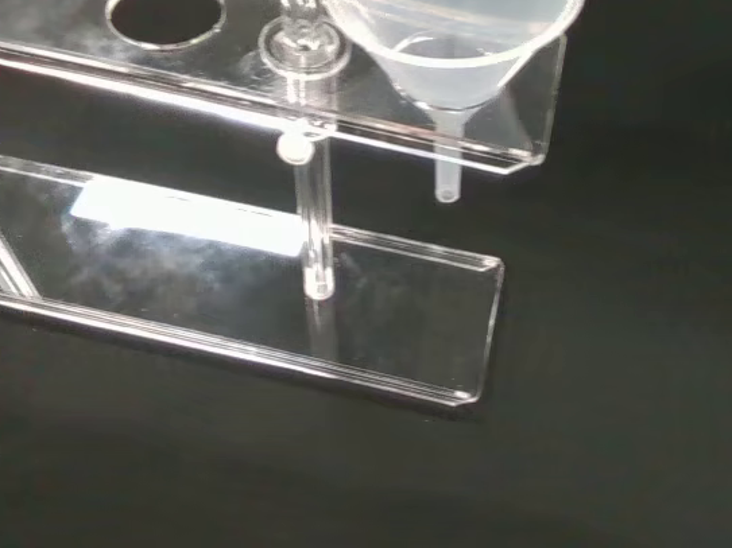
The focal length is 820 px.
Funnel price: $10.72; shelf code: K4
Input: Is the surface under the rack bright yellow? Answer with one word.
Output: No
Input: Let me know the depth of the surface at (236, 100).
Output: The surface at (236, 100) has a depth from the camera of 12.3 inches.
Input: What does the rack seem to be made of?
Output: Clear plastic, probably acrylic
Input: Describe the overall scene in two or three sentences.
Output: A clear rack with round holes stands on a dark surface. A translucent funnel sits in the rack near its right end, with a clear, narrow-stemmed piece beside it. Bright light reflects off the rack's edges and lower shelf.
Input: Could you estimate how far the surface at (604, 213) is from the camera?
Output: Looking through the camera, the surface at (604, 213) is about 20.0 inches away.
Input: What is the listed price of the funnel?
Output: The funnel's listed price is $10.72.
